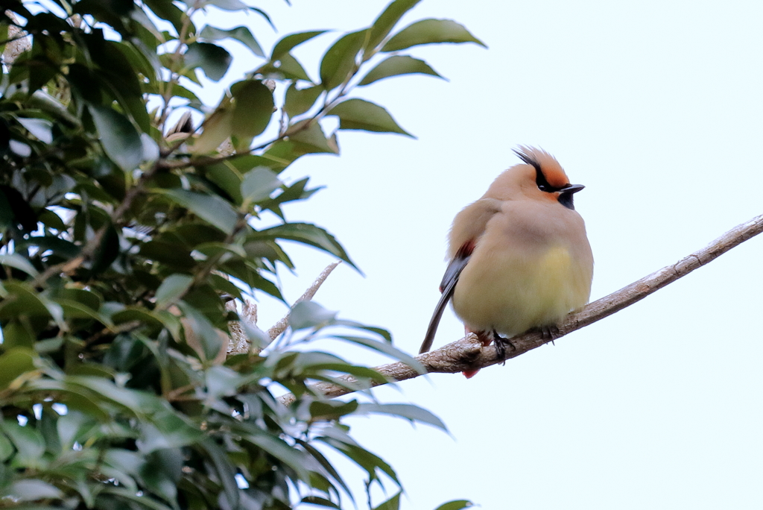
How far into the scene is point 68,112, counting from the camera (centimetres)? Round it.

45 centimetres.

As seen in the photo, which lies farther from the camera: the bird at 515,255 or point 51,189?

The bird at 515,255.

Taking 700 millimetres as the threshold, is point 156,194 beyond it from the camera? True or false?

False.

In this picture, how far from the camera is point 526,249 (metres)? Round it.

0.70 metres.

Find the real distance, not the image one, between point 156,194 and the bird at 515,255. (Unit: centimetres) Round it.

31 centimetres.

